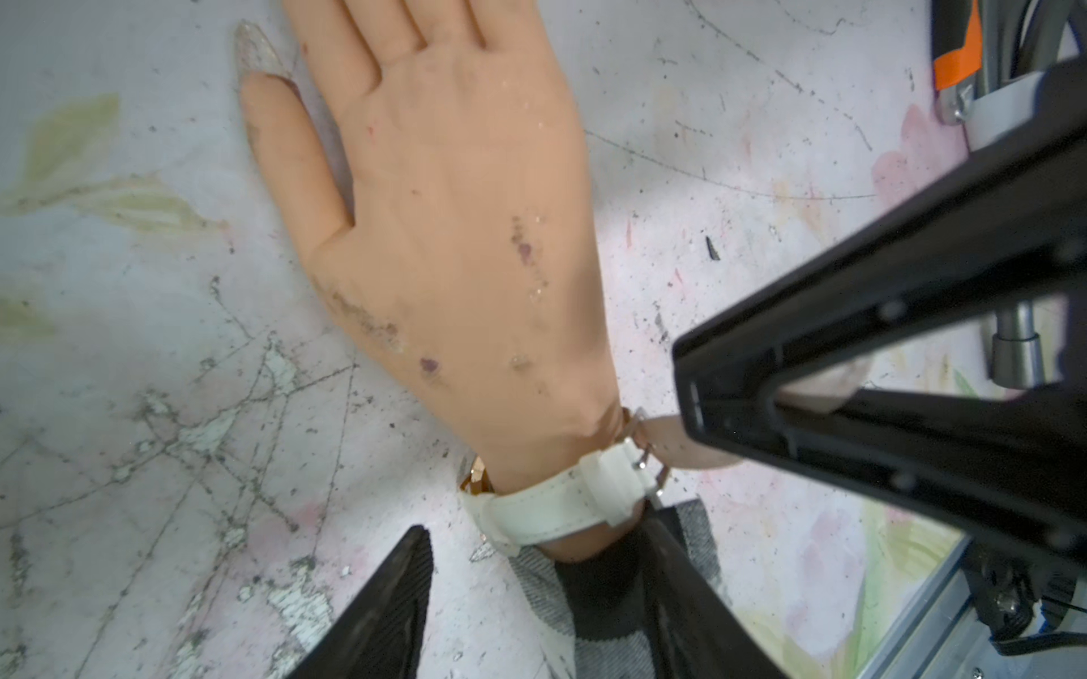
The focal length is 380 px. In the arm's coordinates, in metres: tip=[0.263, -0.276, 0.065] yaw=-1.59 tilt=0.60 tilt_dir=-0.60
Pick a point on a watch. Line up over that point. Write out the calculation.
Watch: at (564, 505)
Spot straight below the gripper: (529, 536)
Gap right in the picture ≈ 0.008 m
Gap up in the picture ≈ 0.009 m
Picture right, in the arm's axes = (cos(yaw), sin(yaw)) = (cos(-1.59), sin(-1.59)) = (-0.019, -1.000)
Picture up, in the arm's axes = (-sin(yaw), cos(yaw)) = (1.000, -0.019)
Move = gap right × picture right + gap up × picture up = 0.008 × (-0.019, -1.000) + 0.009 × (1.000, -0.019) = (0.009, -0.008) m
New position = tip + move = (0.263, -0.276) + (0.009, -0.008) = (0.272, -0.284) m
Length of the move = √(0.009² + (-0.008)²) = 0.012 m
Already lined up (within 0.02 m)? 0.012 < 0.02, so yes
